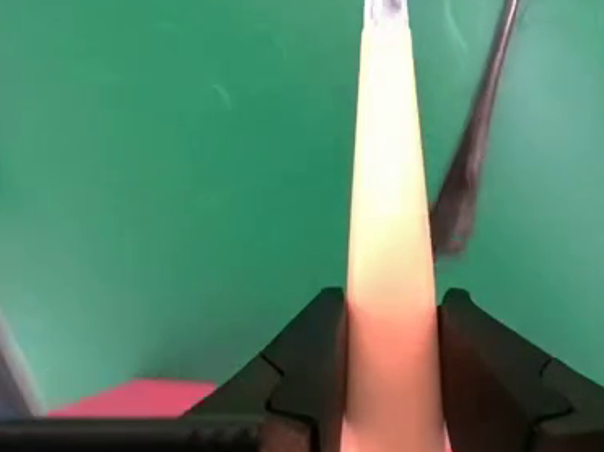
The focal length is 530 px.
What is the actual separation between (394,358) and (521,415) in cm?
3.3

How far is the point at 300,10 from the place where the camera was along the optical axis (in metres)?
0.247

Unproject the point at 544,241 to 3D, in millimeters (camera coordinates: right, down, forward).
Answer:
(108, 7, 229)

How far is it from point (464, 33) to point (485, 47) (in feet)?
0.038

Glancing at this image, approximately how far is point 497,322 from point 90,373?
0.259 m

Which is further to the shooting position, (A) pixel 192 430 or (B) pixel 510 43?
(B) pixel 510 43

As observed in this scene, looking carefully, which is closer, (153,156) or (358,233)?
(358,233)

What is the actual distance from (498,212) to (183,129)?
0.156 meters

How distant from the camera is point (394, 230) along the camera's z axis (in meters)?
0.097

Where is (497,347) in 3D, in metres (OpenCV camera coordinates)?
(0.029, 0.018, 0.077)

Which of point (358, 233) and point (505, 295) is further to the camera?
point (505, 295)

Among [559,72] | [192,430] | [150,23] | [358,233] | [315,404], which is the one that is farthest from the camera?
[150,23]

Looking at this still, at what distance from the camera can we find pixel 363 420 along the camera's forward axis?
0.305 feet

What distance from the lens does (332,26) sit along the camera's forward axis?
24.4 centimetres

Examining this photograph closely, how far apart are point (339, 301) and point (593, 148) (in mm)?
178

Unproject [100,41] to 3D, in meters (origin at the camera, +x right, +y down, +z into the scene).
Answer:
(-0.101, -0.093, 0.273)

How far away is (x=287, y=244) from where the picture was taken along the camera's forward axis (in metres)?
0.259

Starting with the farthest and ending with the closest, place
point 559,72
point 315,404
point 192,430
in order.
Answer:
point 559,72 > point 315,404 > point 192,430

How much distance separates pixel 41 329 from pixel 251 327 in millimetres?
119

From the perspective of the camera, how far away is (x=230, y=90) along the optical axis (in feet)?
0.849

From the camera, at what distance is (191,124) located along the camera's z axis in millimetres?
265

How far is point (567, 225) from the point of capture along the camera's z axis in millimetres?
226

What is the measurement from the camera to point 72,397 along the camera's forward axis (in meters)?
0.295
